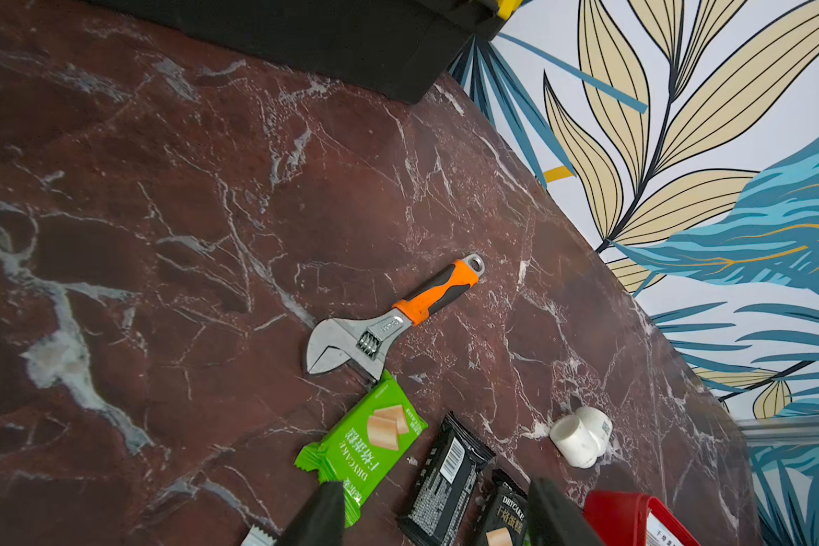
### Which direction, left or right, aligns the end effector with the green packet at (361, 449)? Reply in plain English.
Left, as far as I can tell.

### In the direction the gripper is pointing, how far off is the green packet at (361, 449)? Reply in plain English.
Around 9.7cm to go.

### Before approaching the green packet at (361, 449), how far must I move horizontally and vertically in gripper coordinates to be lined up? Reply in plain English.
It's 4.7cm to the left and 9.6cm down in the gripper's frame.

